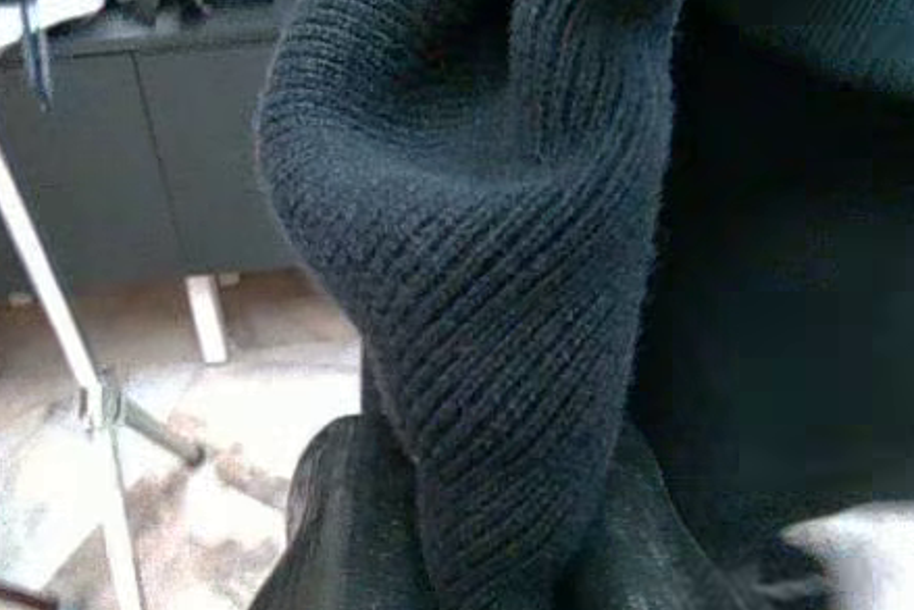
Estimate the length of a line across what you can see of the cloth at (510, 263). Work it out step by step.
Physical size ≈ 6.9 cm
Edges: (271, 80), (793, 480)
Size in the image = √((793 − 271)² + (480 − 80)²) = 658 px
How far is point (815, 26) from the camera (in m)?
0.069
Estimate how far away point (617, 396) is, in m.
0.062
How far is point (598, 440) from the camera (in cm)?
6.0
